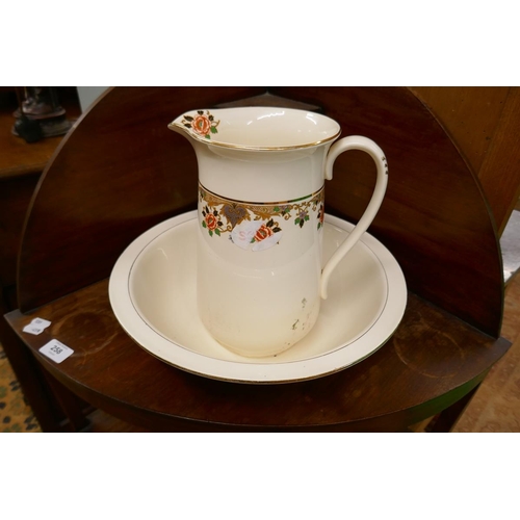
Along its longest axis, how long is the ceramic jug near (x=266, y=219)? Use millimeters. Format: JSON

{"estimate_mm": 273}

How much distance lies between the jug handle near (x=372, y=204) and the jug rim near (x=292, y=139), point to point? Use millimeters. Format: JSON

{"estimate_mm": 120}

